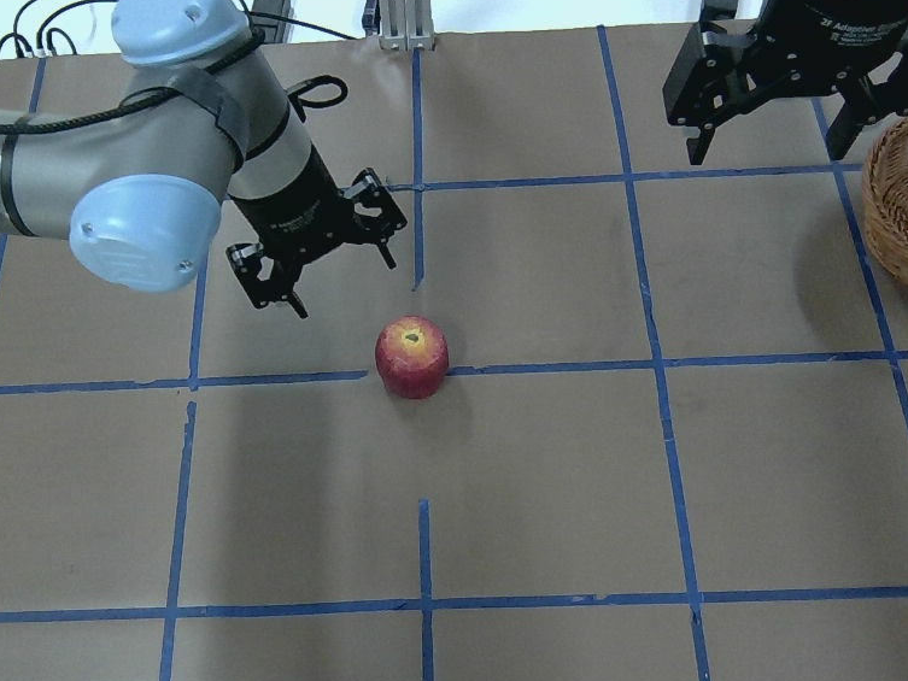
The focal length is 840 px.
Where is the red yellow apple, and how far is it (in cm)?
(411, 351), 83.1 cm
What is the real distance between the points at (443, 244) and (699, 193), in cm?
29.7
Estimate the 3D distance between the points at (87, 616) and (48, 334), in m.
0.32
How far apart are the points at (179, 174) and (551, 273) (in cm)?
53.5
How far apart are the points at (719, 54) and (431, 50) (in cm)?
64.0
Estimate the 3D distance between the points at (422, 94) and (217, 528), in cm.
57.9
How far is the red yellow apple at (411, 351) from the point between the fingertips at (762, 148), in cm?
37.4
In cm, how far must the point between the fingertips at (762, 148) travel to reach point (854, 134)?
5.5
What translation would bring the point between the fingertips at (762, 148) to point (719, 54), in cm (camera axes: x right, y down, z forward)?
-6.4, -2.7, -9.2
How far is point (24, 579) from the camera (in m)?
0.81
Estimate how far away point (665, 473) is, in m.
0.83
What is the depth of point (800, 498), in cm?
80.4
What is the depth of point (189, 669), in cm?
77.2
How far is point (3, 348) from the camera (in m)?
0.92
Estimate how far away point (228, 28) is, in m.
0.51
